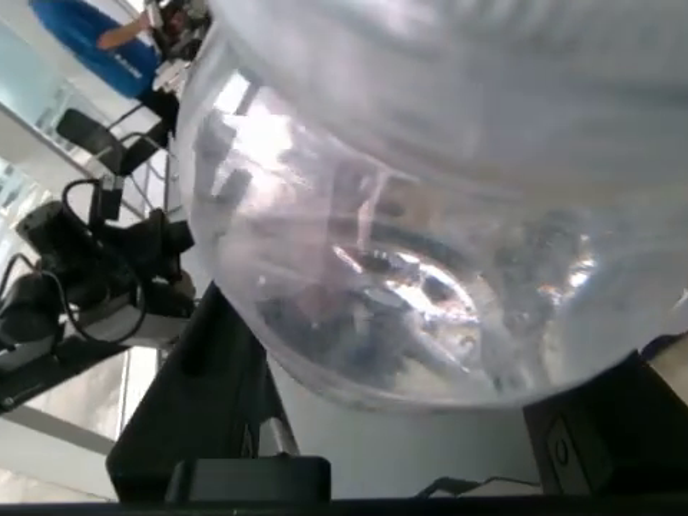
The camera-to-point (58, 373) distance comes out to 57 centimetres.
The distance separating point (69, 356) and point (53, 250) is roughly 14 centimetres.
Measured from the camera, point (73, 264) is 52 centimetres away.
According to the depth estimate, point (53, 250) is 51 centimetres from the camera.
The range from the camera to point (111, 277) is 54 centimetres.
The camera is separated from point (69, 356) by 57 centimetres.
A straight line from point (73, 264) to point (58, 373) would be 16 centimetres long.
